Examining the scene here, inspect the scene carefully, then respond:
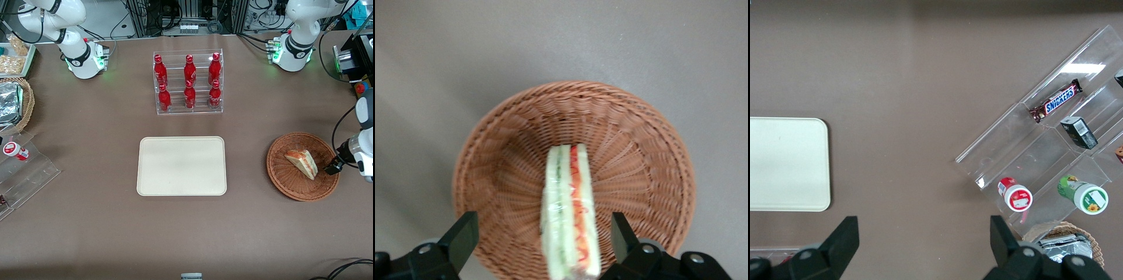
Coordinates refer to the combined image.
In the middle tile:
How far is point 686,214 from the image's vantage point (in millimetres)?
275

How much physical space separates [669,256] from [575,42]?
0.836ft

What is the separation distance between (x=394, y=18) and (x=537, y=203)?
0.301 m

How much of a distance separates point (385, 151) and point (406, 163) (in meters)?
0.034

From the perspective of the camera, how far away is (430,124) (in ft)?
1.028

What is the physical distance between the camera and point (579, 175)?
25.8cm

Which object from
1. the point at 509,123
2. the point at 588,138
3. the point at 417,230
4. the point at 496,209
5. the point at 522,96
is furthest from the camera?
the point at 417,230

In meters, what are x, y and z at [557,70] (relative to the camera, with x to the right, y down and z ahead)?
(-0.008, -0.094, 0.291)

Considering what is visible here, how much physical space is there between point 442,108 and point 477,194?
0.415ft

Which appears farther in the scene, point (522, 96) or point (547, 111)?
point (547, 111)

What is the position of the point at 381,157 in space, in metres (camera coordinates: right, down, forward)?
(-0.264, 0.021, 0.326)

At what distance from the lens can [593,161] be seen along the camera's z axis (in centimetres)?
30.5

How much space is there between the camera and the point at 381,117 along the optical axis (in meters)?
0.313

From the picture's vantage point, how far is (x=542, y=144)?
30.2cm

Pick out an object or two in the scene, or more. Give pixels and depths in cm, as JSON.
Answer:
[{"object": "sandwich", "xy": [568, 216], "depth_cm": 23.3}]

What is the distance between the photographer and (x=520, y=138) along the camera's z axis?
30.2 cm

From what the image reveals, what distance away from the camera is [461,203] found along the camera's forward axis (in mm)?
279

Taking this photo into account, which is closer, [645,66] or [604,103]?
[604,103]
